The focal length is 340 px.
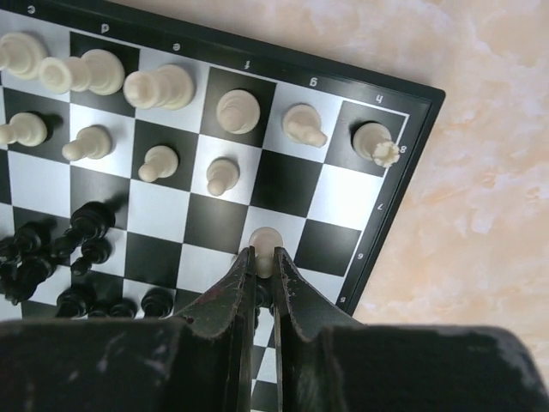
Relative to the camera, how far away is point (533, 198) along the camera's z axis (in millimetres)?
192

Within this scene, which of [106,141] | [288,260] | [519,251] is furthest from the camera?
[519,251]

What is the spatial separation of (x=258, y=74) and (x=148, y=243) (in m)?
0.109

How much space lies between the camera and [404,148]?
0.165m

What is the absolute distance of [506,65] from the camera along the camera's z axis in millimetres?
164

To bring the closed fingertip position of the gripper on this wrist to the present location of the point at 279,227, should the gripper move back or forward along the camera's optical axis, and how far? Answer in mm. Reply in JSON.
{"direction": "forward", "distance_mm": 35}

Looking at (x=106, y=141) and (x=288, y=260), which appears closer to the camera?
(x=288, y=260)

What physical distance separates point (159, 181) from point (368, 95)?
11.2 cm

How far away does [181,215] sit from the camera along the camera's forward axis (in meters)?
0.182

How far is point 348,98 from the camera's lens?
156mm

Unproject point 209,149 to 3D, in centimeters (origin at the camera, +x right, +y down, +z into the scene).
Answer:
(-3.2, -2.9, 16.7)

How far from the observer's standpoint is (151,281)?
0.200 m

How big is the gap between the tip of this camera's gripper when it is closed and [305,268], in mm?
52

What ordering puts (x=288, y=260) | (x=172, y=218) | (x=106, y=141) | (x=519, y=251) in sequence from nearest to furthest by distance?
1. (x=288, y=260)
2. (x=106, y=141)
3. (x=172, y=218)
4. (x=519, y=251)

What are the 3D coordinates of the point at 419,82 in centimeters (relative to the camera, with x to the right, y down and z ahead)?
(7.3, -6.3, 16.8)

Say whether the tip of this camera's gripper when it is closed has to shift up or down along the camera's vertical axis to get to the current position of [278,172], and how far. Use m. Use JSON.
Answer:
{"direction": "up", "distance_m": 0.038}

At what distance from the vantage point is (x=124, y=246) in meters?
0.191

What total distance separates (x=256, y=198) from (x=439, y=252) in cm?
12.0

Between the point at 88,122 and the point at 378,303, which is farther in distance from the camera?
the point at 378,303

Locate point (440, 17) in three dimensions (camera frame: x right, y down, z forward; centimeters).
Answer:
(7.8, -9.0, 15.6)

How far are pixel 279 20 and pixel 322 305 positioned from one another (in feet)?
0.447

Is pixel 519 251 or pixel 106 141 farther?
pixel 519 251

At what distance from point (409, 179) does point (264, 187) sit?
75mm

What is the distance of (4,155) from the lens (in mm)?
170

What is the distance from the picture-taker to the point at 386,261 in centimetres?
21.1

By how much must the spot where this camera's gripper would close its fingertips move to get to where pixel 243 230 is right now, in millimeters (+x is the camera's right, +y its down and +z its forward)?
(-13, -8, 36)

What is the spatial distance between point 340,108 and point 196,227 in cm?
9.7
